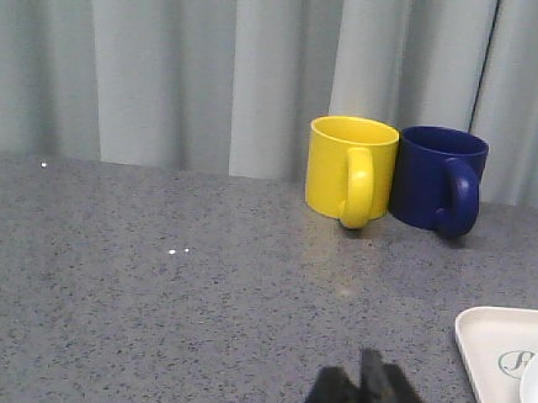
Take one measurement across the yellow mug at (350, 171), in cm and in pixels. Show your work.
Physical size ≈ 8.4 cm
Edges: (307, 166), (392, 177)
Size in pixels = √((392 - 307)² + (177 - 166)²) = 86 px
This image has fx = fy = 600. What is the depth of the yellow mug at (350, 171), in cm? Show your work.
Distance = focal length × physical size / size in pixels = 600 × 8.4 / 86 = 58.6 cm
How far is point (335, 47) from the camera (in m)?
0.623
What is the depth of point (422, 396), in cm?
38.0
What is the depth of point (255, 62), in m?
0.605
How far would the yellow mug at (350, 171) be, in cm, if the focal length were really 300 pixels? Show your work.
Distance = focal length × physical size / size in pixels = 300 × 8.4 / 86 = 29.3 cm
